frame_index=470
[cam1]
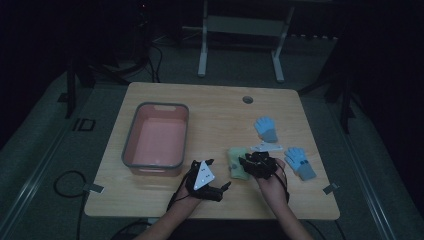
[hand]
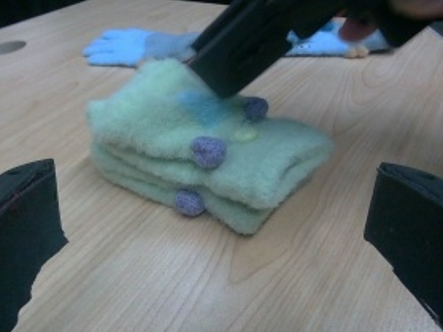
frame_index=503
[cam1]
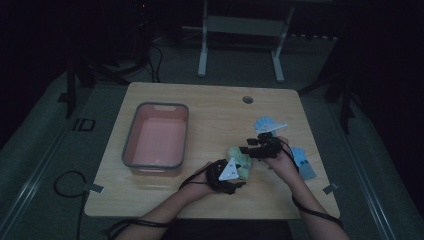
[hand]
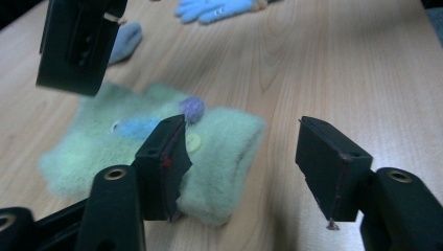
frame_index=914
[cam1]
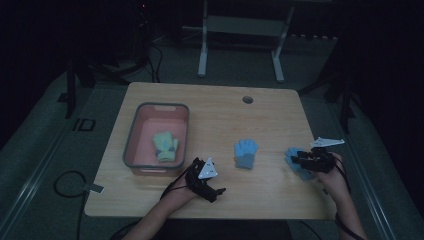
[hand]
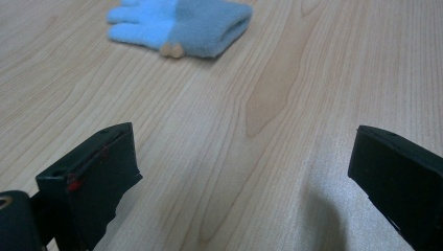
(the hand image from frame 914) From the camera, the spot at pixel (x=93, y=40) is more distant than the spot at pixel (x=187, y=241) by 9 cm.
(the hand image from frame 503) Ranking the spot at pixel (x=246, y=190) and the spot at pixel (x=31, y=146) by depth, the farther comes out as the spot at pixel (x=31, y=146).
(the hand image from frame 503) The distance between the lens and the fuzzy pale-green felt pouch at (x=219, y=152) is 13 cm.
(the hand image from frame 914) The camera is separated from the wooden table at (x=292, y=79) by 15 cm.
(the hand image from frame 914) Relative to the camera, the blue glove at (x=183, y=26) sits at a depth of 17 cm.
